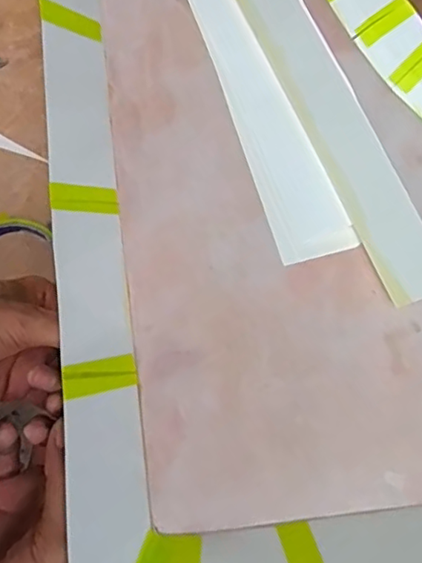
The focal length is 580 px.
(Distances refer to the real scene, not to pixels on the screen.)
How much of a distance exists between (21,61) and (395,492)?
1.567ft

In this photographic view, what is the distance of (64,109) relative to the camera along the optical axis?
0.37m

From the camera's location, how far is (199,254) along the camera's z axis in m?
0.37

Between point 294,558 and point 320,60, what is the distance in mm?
308

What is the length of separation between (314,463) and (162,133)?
0.23 m

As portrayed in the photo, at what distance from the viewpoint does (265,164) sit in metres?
0.39

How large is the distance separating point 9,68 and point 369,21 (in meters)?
0.34

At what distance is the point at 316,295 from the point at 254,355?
54mm

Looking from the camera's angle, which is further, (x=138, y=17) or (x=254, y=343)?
(x=138, y=17)

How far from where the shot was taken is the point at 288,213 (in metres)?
0.38

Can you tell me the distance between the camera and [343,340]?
361mm

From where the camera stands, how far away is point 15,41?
1.774 ft

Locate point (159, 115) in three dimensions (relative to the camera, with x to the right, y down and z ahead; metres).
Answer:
(-0.035, -0.115, 0.389)

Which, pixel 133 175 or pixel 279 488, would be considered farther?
pixel 133 175

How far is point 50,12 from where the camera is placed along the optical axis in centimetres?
37.6

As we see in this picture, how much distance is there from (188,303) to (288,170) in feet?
0.37

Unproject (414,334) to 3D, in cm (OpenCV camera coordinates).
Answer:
(12.4, 3.1, 36.7)

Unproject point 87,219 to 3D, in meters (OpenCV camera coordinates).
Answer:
(-0.077, -0.039, 0.356)

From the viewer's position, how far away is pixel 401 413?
0.36m

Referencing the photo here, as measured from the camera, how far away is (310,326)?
36.2 centimetres
